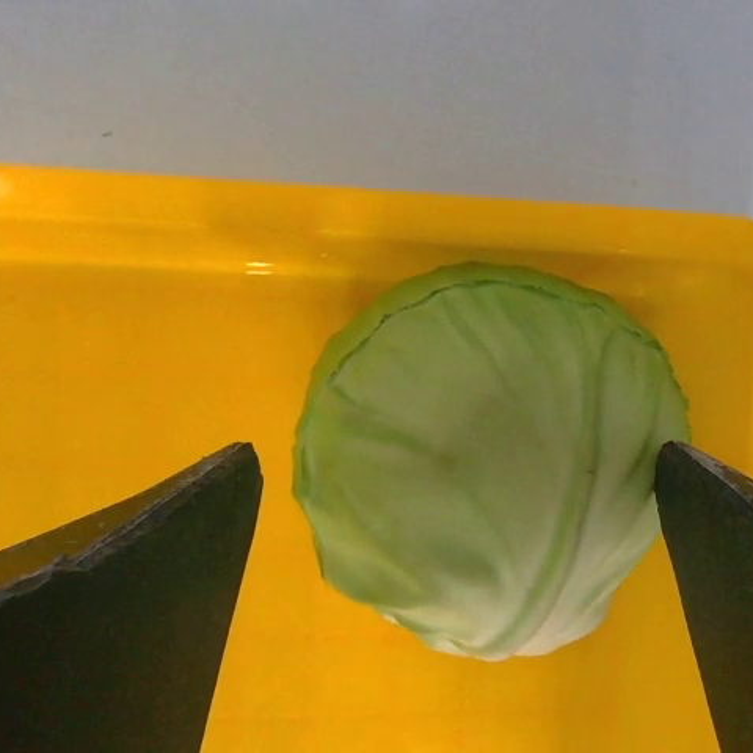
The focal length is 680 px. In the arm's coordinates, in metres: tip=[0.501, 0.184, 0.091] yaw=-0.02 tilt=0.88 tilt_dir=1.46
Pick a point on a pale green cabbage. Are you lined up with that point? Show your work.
Pale green cabbage: pixel (488, 455)
Going straight down, the gripper lands at: (456, 457)
Error right in the picture ~ 0.005 m
Error up in the picture ~ 0.002 m
Picture right, in the arm's axes = (cos(yaw), sin(yaw)) = (cos(-0.02), sin(-0.02)) = (1.000, -0.020)
Picture up, in the arm's axes = (-sin(yaw), cos(yaw)) = (0.020, 1.000)
Move = error right * picture right + error up * picture up = 0.005 * (1.000, -0.020) + 0.002 * (0.020, 1.000) = (0.005, 0.002) m
New position = tip + move = (0.501, 0.184) + (0.005, 0.002) = (0.506, 0.186) m
Distance to move = sqrt(0.005**2 + 0.002**2) = 0.005 m
Lined up (within 0.02 m)? 0.005 < 0.02, so yes
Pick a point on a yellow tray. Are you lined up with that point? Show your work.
Yellow tray: pixel (25, 314)
Going straight down, the gripper lands at: (456, 457)
Error right in the picture ~ -0.123 m
Error up in the picture ~ 0.037 m
Picture right, in the arm's axes = (cos(yaw), sin(yaw)) = (cos(-0.02), sin(-0.02)) = (1.000, -0.020)
Picture up, in the arm's axes = (-sin(yaw), cos(yaw)) = (0.020, 1.000)
Move = error right * picture right + error up * picture up = -0.123 * (1.000, -0.020) + 0.037 * (0.020, 1.000) = (-0.122, 0.039) m
New position = tip + move = (0.501, 0.184) + (-0.122, 0.039) = (0.379, 0.223) m
Distance to move = sqrt((-0.122)**2 + 0.039**2) = 0.128 m
Lined up (within 0.02 m)? 0.128 >= 0.02, so no
